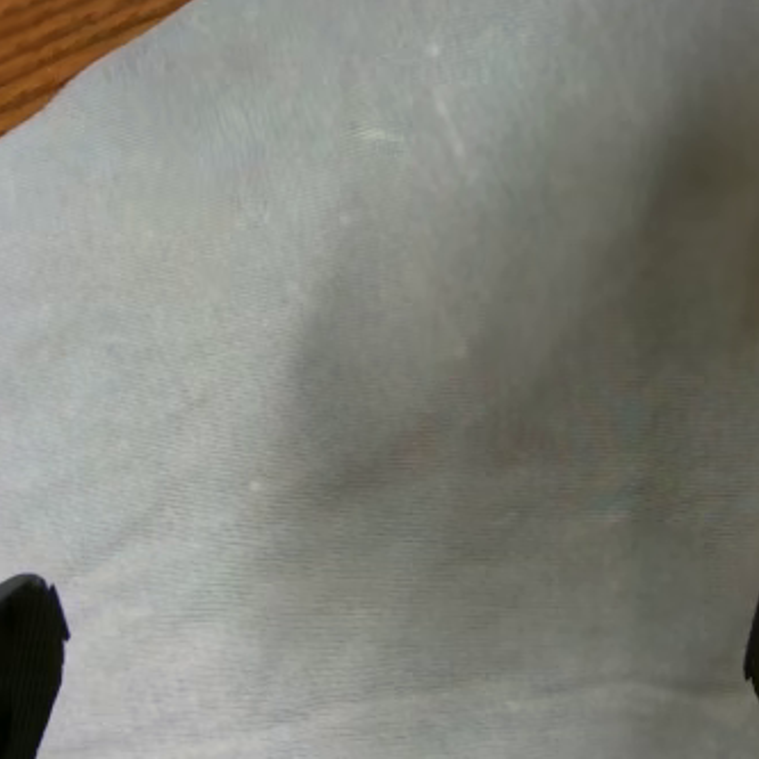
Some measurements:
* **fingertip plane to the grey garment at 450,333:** 6.2 cm
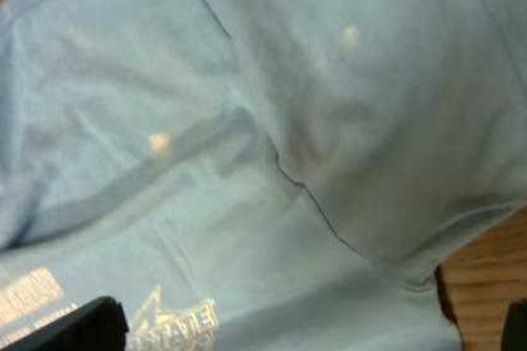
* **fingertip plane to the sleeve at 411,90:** 9.7 cm
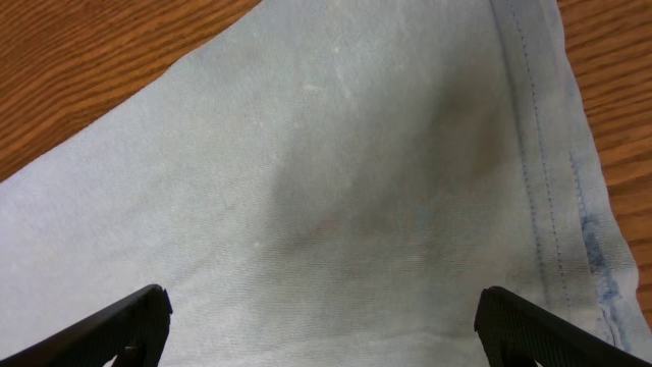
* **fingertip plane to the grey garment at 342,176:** 6.2 cm
